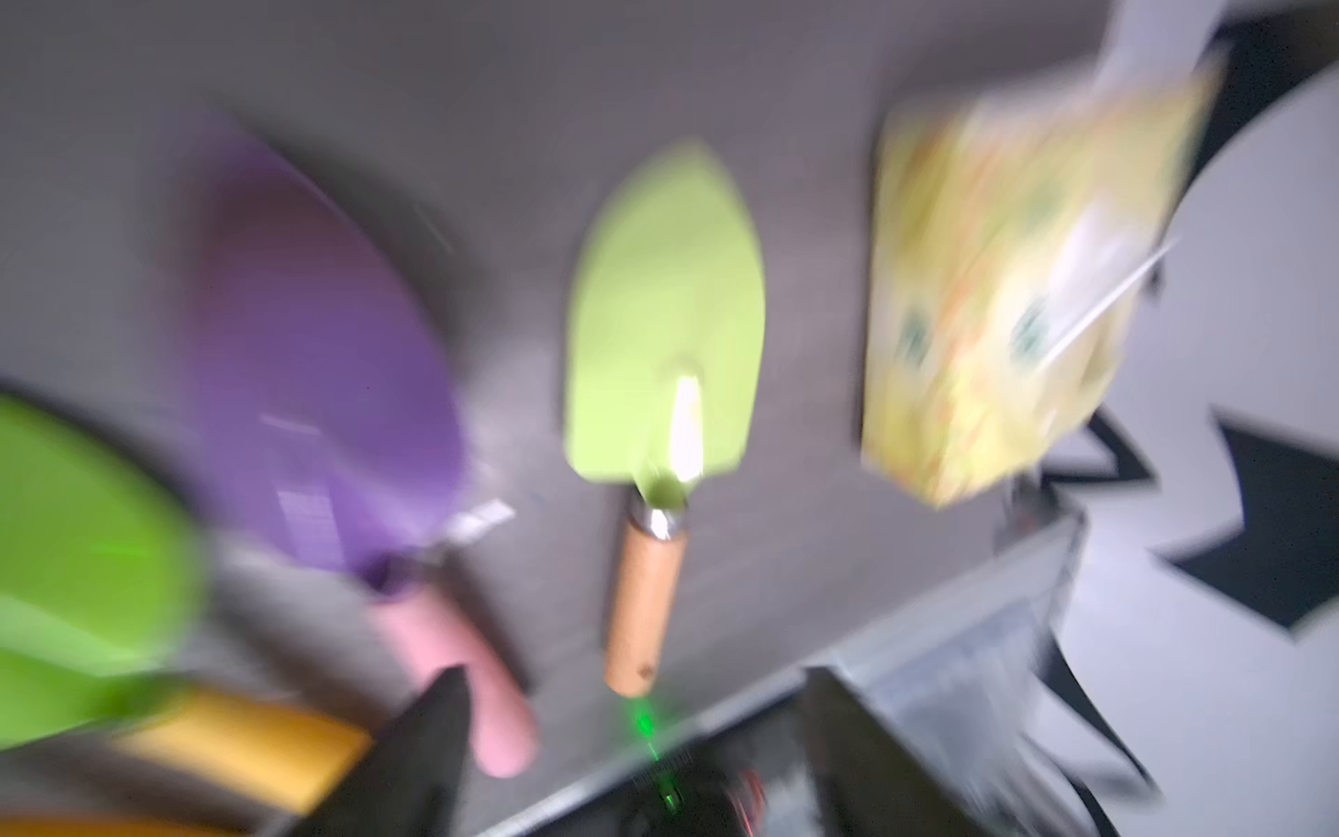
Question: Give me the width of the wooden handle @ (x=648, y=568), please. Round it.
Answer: 0.02 m.

